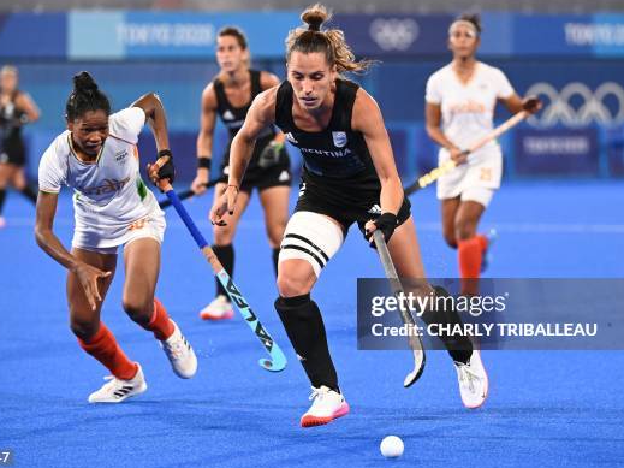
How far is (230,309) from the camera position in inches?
706

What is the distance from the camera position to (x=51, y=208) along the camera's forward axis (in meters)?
11.3

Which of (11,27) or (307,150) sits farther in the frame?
(11,27)

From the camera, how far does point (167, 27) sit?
45.3 meters

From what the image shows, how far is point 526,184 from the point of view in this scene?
45.0m

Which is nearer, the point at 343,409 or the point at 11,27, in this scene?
the point at 343,409

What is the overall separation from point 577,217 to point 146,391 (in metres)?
20.1

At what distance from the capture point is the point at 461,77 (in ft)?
57.0

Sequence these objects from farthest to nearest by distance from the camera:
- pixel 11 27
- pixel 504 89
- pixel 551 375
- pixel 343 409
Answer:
pixel 11 27 > pixel 504 89 > pixel 551 375 > pixel 343 409

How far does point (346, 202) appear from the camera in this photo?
11.5m

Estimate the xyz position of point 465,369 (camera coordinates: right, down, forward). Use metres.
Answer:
(0.77, 0.68, 11.85)

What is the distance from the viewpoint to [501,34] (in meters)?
47.5

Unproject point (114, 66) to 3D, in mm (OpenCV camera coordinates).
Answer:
(-3973, -3368, 47498)

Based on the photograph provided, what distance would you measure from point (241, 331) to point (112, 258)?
4.37 meters

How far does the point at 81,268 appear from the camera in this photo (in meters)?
11.1

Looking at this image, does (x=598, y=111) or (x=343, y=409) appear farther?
(x=598, y=111)

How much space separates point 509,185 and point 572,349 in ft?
95.6

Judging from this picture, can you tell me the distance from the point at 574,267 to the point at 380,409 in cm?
1077

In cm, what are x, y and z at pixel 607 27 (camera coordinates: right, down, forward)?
(610, -427, 4871)

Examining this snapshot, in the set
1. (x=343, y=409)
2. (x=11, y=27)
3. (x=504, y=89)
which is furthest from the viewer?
(x=11, y=27)

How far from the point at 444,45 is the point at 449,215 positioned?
2936 cm

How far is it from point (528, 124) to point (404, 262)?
118ft

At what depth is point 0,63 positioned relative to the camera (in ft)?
150
